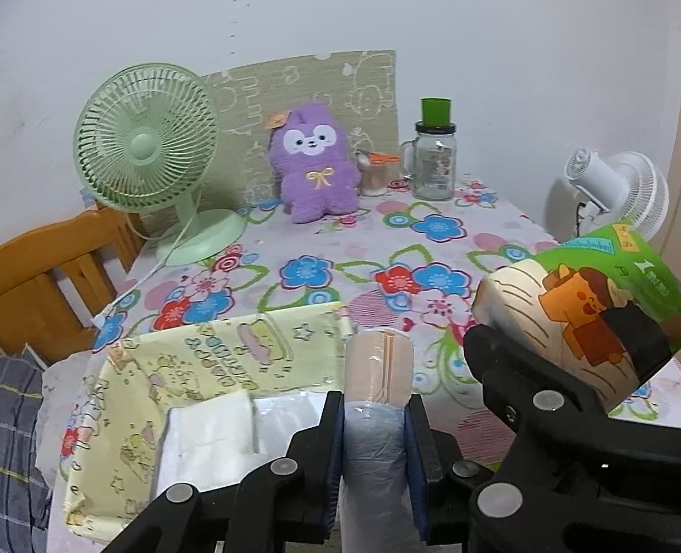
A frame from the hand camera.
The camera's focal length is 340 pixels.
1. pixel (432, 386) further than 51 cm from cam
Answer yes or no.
no
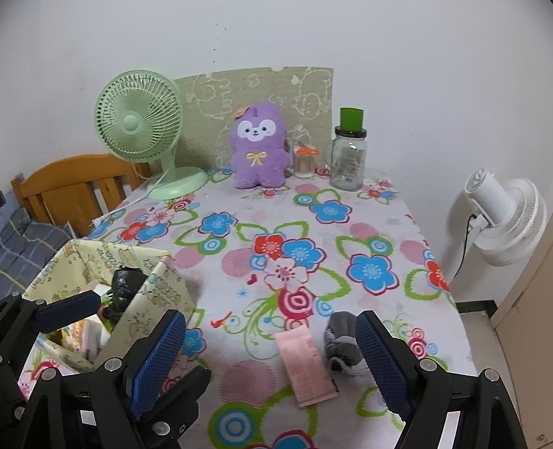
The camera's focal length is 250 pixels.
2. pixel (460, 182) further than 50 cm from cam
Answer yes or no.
yes
